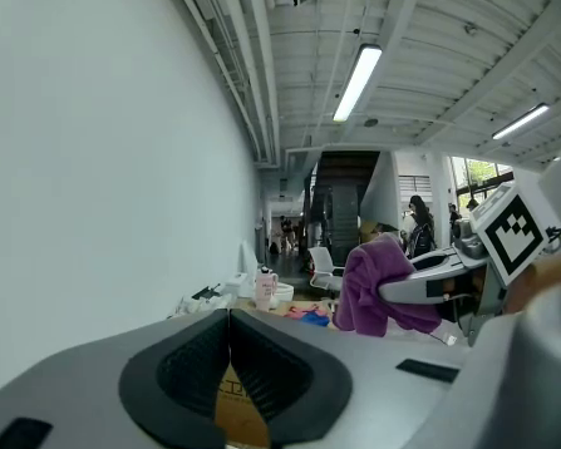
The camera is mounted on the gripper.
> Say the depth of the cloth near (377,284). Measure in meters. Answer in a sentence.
The depth of the cloth near (377,284) is 0.23 m.
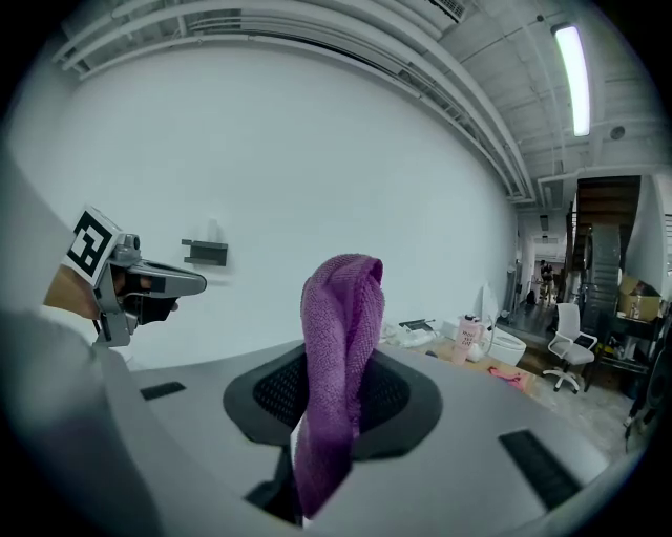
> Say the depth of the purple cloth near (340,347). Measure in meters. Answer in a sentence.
The depth of the purple cloth near (340,347) is 0.08 m.
